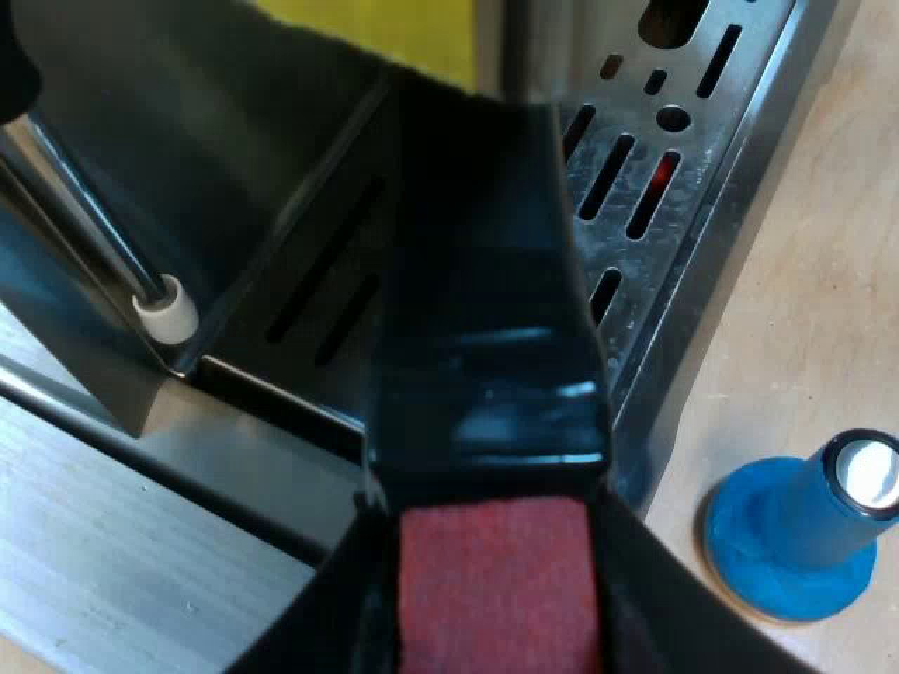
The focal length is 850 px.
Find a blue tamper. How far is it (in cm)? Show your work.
Position in the image: (794, 525)
Opposite edges: (789, 458), (839, 610)
Size in pixels = √((839 - 789)² + (610 - 458)²) = 160 px
Actual size ≈ 4.7 cm
Distance from the camera = focal length · actual size / size in pixels = 850 · 4.7 / 160 = 25.0 cm
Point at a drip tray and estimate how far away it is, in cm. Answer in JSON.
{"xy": [672, 143], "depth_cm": 27.7}
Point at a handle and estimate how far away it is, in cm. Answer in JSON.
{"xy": [20, 77], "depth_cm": 13.8}
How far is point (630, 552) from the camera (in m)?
0.094
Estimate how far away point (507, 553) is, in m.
0.087
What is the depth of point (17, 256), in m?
0.175
